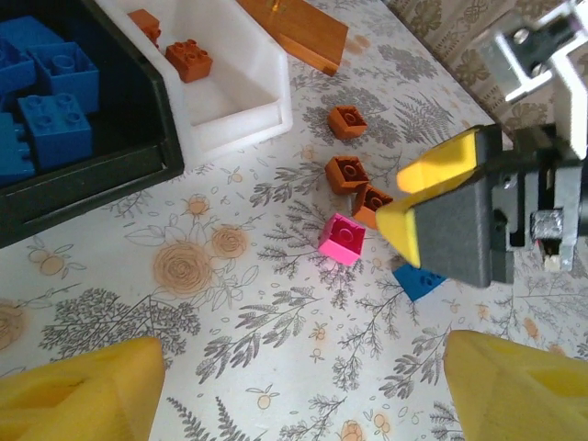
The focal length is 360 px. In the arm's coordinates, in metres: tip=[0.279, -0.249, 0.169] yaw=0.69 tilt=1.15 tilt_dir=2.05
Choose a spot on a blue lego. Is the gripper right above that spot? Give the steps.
Blue lego: at (58, 124)
Spot straight below the gripper: (194, 427)
Error right in the picture ≈ -0.119 m
Error up in the picture ≈ 0.153 m
Picture right, in the arm's axes = (cos(yaw), sin(yaw)) = (cos(0.69), sin(0.69)) = (0.771, 0.637)
Picture up, in the arm's axes = (-sin(yaw), cos(yaw)) = (-0.637, 0.771)
Move = error right × picture right + error up × picture up = -0.119 × (0.771, 0.637) + 0.153 × (-0.637, 0.771) = (-0.189, 0.042) m
Target = tip + move = (0.279, -0.249) + (-0.189, 0.042) = (0.090, -0.207) m
Length of the move = √((-0.189)² + 0.042²) = 0.194 m
Lined up (within 0.02 m)? 0.194 ≥ 0.02, so no
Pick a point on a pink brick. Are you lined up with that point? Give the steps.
Pink brick: at (342, 238)
Spot straight below the gripper: (194, 427)
Error right in the picture ≈ 0.095 m
Error up in the picture ≈ 0.140 m
Picture right, in the arm's axes = (cos(yaw), sin(yaw)) = (cos(0.69), sin(0.69)) = (0.771, 0.637)
Picture up, in the arm's axes = (-sin(yaw), cos(yaw)) = (-0.637, 0.771)
Move = error right × picture right + error up × picture up = 0.095 × (0.771, 0.637) + 0.140 × (-0.637, 0.771) = (-0.016, 0.168) m
Target = tip + move = (0.279, -0.249) + (-0.016, 0.168) = (0.263, -0.081) m
Length of the move = √((-0.016)² + 0.168²) = 0.169 m
Lined up (within 0.02 m)? 0.169 ≥ 0.02, so no
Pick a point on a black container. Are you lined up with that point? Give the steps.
Black container: at (138, 153)
Spot straight below the gripper: (194, 427)
Error right in the picture ≈ -0.070 m
Error up in the picture ≈ 0.146 m
Picture right, in the arm's axes = (cos(yaw), sin(yaw)) = (cos(0.69), sin(0.69)) = (0.771, 0.637)
Picture up, in the arm's axes = (-sin(yaw), cos(yaw)) = (-0.637, 0.771)
Move = error right × picture right + error up × picture up = -0.070 × (0.771, 0.637) + 0.146 × (-0.637, 0.771) = (-0.147, 0.068) m
Target = tip + move = (0.279, -0.249) + (-0.147, 0.068) = (0.132, -0.181) m
Length of the move = √((-0.147)² + 0.068²) = 0.162 m
Lined up (within 0.02 m)? 0.162 ≥ 0.02, so no
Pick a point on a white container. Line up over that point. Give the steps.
White container: at (245, 60)
Spot straight below the gripper: (194, 427)
Error right in the picture ≈ -0.012 m (as if seen from straight overhead; perspective puts the point's pixel right of the landing spot)
Error up in the picture ≈ 0.287 m
Picture right, in the arm's axes = (cos(yaw), sin(yaw)) = (cos(0.69), sin(0.69)) = (0.771, 0.637)
Picture up, in the arm's axes = (-sin(yaw), cos(yaw)) = (-0.637, 0.771)
Move = error right × picture right + error up × picture up = -0.012 × (0.771, 0.637) + 0.287 × (-0.637, 0.771) = (-0.192, 0.214) m
Target = tip + move = (0.279, -0.249) + (-0.192, 0.214) = (0.087, -0.035) m
Length of the move = √((-0.192)² + 0.214²) = 0.288 m
Lined up before the move (within 0.02 m)? 0.288 ≥ 0.02, so no
